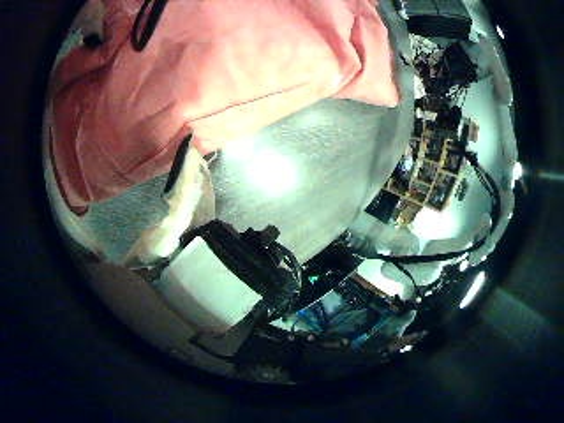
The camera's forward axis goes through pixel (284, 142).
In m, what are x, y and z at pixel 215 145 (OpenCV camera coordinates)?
(-0.047, 0.002, 0.086)

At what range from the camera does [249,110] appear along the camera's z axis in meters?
0.085

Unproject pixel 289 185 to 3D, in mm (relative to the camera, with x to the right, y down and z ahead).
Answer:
(7, 50, 149)

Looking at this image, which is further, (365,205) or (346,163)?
(365,205)

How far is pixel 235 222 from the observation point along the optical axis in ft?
0.399

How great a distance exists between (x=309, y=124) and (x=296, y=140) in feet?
0.075

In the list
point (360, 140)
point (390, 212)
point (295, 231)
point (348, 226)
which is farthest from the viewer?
point (390, 212)

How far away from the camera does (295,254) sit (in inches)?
7.91

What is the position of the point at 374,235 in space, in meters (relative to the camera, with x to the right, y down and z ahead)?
(0.300, 0.307, 0.327)

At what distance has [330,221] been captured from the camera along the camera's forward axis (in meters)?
0.230

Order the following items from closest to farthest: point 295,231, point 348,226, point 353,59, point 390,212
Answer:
point 353,59, point 295,231, point 348,226, point 390,212

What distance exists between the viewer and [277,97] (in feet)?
0.300

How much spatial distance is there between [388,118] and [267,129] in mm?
329

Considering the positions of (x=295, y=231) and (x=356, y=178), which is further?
(x=356, y=178)

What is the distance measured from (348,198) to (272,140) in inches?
8.61

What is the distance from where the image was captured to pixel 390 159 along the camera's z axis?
14.45 inches

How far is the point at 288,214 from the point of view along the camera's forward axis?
0.159 metres

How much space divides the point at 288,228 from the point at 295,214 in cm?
2.5

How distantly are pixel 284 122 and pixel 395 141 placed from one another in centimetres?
44.2

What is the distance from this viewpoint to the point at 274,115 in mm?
98

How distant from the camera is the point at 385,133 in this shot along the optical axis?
0.924 ft

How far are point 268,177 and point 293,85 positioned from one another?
3.48 inches

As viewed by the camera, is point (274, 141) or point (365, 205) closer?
point (274, 141)
